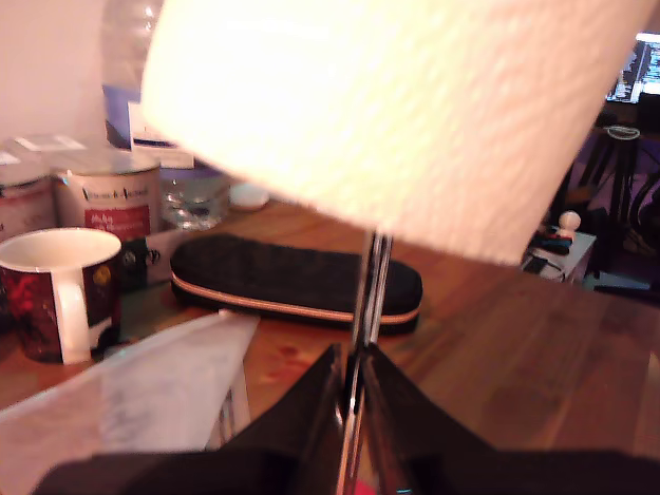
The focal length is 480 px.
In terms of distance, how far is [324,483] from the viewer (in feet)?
0.32

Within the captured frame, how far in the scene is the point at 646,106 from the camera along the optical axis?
7.726ft

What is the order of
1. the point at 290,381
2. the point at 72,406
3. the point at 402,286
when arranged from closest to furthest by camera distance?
the point at 72,406 → the point at 290,381 → the point at 402,286

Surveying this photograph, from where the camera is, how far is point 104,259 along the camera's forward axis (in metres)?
0.35

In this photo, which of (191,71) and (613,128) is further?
(613,128)

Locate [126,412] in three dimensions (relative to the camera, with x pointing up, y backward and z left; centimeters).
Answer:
(-10.6, -31.0, 13.2)

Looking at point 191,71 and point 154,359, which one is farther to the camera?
point 154,359

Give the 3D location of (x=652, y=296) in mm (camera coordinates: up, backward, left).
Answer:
(-223, -2180, -1477)

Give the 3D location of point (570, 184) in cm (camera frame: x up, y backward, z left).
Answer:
(33.1, -250.4, -126.1)

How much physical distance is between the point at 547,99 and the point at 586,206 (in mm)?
2624

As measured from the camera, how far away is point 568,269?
59.76 inches

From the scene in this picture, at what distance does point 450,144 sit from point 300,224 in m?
0.64

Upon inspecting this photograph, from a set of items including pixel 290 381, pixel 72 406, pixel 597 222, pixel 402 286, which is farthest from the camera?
pixel 597 222

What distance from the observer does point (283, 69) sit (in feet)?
0.22

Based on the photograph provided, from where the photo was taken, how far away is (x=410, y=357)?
0.40 m

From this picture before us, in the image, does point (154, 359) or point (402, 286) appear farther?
point (402, 286)

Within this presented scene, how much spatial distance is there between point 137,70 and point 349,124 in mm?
567

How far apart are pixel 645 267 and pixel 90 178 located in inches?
109.54

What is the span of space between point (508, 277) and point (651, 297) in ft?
6.68

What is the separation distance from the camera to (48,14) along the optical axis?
1.785 ft

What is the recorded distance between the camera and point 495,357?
15.96 inches

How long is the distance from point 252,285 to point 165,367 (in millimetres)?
102

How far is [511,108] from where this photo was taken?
6.8cm
